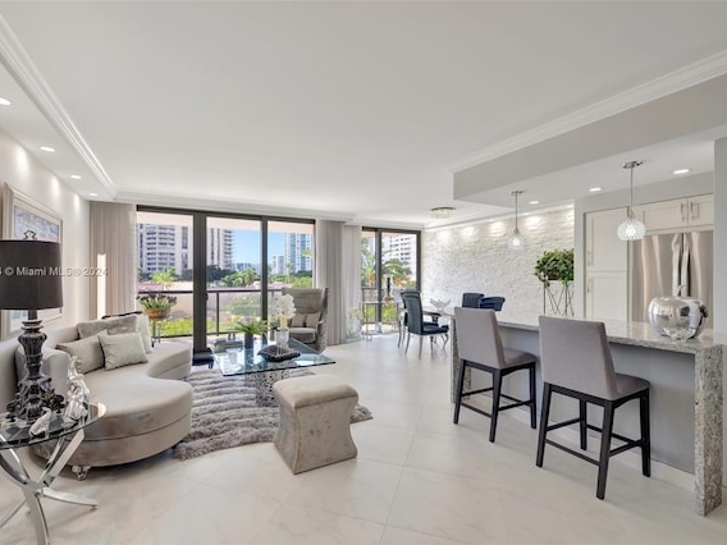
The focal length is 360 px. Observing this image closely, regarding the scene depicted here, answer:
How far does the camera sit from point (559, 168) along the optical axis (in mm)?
2918

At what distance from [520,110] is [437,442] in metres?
2.58

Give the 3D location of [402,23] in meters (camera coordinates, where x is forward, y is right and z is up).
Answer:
(1.73, 0.18, 1.18)

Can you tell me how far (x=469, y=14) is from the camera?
1.68m

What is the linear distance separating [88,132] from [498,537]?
4.03 meters

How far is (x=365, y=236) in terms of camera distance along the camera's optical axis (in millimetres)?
7938

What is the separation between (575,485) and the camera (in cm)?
233

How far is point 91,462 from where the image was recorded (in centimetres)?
227

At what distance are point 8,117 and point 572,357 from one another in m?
4.03

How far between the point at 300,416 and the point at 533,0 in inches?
101

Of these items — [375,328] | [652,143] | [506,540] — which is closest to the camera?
[506,540]

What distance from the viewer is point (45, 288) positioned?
6.56 ft

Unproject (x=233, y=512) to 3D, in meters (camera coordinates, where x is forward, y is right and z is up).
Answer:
(1.99, -0.72, -1.33)

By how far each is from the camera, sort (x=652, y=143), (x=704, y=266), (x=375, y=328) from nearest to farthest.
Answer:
(x=652, y=143), (x=704, y=266), (x=375, y=328)

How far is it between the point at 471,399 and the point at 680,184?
286cm

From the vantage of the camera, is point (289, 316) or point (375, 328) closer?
point (289, 316)

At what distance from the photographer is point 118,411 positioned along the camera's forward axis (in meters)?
2.32

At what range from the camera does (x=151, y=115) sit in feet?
8.79

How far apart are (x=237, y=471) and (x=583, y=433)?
2499 mm

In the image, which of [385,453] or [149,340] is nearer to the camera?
[385,453]

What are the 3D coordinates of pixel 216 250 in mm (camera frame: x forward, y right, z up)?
(6024, -2463, 376)

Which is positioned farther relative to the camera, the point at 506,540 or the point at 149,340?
the point at 149,340

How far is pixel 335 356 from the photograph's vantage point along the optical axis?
5899mm
